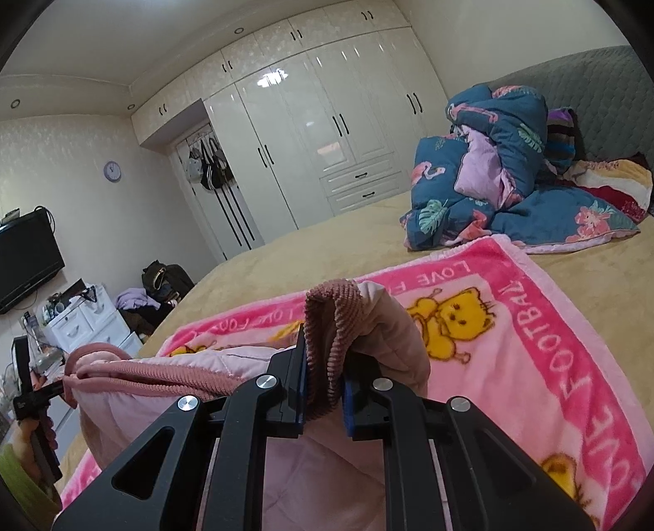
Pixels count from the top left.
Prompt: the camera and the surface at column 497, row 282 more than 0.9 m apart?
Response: no

